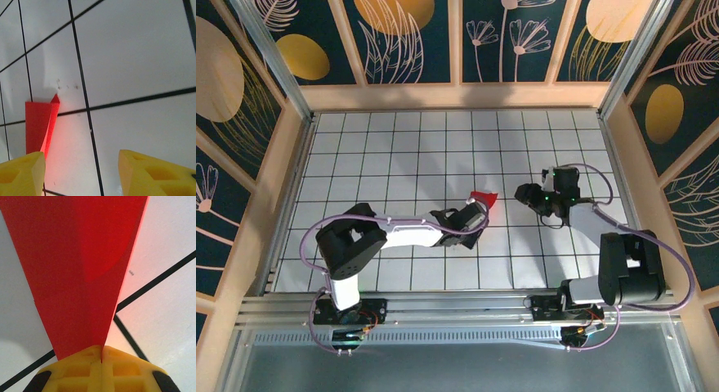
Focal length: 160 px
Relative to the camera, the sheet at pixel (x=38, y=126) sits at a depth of 8.5in.
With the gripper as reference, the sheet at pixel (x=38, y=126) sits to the left.
